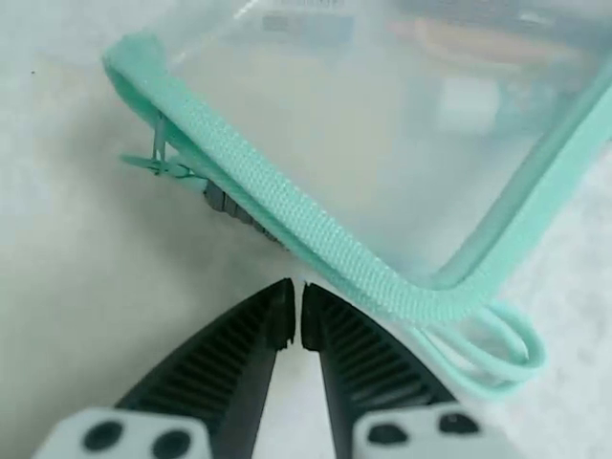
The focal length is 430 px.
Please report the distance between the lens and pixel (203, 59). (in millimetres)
172 millimeters

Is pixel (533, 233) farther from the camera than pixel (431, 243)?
no

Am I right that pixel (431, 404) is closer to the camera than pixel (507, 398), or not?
yes

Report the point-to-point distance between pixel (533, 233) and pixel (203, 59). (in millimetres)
136 millimeters

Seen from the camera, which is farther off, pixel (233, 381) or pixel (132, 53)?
pixel (132, 53)

